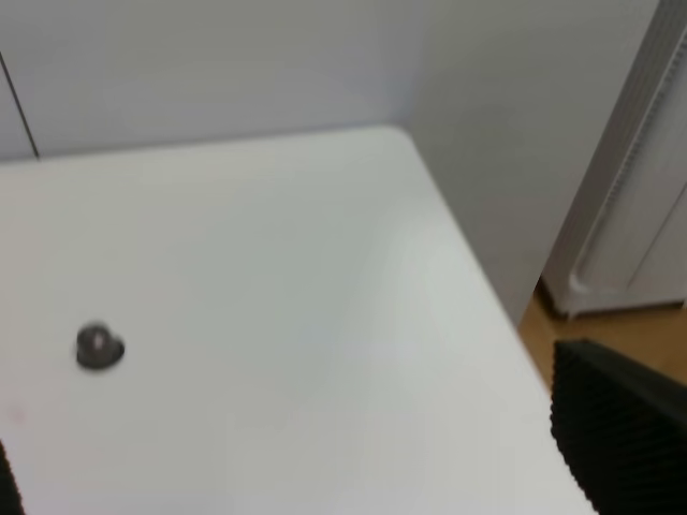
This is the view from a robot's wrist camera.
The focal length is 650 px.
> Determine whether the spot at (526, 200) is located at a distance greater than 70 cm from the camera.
Yes.
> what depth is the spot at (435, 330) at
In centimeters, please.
52.8 cm.
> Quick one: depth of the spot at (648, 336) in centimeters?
139.4 cm.
